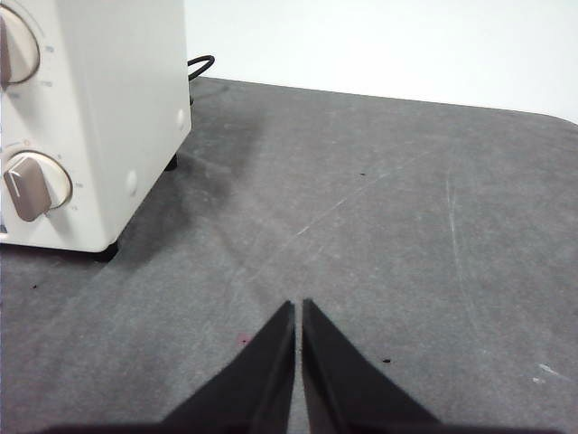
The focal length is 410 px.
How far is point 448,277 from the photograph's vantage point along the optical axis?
32.1 cm

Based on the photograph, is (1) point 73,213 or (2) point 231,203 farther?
(2) point 231,203

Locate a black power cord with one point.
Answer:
(200, 66)

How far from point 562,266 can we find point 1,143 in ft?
1.360

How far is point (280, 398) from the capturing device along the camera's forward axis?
90mm

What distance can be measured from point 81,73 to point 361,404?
211 millimetres

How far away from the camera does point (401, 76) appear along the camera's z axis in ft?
2.143

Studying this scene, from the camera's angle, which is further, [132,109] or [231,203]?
[231,203]

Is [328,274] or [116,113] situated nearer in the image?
[116,113]

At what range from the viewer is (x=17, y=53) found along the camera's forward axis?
19.2 centimetres

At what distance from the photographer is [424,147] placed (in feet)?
1.738

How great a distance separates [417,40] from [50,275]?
1.899 feet

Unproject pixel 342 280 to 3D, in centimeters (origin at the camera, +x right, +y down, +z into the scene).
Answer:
(3.5, 4.9, 30.6)

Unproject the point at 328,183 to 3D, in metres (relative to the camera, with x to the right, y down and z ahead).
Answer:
(0.034, -0.033, 0.427)

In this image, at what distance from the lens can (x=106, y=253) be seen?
0.294 meters

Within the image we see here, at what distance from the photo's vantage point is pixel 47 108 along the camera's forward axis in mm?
210

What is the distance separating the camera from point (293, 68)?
25.93 inches

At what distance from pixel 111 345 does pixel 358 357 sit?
202 mm
